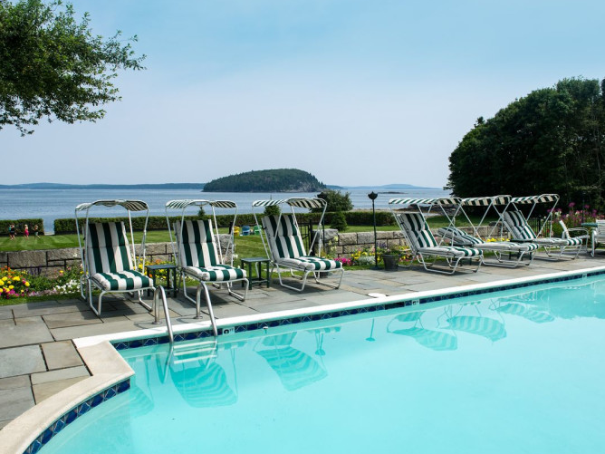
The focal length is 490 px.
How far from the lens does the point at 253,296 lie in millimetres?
7339

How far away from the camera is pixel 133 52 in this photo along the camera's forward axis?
1318 centimetres

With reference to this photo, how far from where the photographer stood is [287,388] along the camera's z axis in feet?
14.6

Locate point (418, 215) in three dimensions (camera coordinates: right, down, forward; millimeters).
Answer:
(2423, -243, 10144)

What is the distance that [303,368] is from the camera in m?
4.96

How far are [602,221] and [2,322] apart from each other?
12.7 metres

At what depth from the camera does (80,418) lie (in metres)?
3.51

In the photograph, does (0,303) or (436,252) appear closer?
(0,303)

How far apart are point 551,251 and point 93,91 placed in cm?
1278

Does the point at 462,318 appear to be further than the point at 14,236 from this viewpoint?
No

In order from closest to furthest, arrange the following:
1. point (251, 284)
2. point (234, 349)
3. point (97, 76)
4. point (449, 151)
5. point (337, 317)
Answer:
point (234, 349) < point (337, 317) < point (251, 284) < point (97, 76) < point (449, 151)

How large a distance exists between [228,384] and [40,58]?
28.4ft

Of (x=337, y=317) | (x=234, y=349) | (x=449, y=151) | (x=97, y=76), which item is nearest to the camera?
(x=234, y=349)

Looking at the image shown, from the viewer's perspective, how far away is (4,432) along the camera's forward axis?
2.91 m

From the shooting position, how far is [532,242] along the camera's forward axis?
10.9 m

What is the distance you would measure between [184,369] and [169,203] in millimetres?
3314

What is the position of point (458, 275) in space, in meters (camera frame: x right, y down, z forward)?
(2.93, 0.92, 9.16)

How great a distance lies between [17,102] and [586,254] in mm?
15210

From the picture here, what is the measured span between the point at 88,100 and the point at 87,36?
1.58 metres

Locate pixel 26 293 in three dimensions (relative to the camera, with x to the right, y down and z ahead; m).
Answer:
(-4.16, 1.00, 7.28)

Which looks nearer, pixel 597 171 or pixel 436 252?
pixel 436 252

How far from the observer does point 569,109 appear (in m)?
27.2

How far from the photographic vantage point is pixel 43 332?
205 inches
